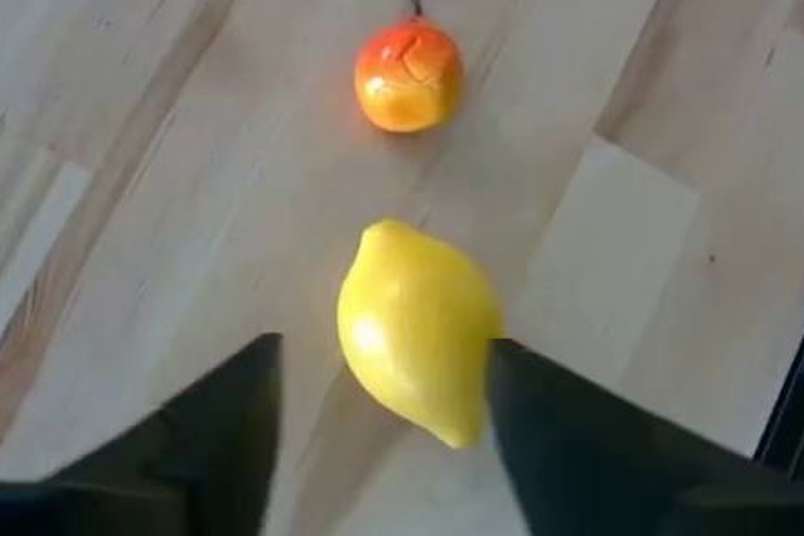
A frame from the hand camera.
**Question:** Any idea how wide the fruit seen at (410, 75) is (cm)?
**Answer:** 3.0

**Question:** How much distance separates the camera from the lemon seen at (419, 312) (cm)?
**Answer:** 14.6

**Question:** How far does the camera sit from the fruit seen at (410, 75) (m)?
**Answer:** 0.162

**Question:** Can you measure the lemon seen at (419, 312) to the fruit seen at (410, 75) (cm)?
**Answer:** 6.6

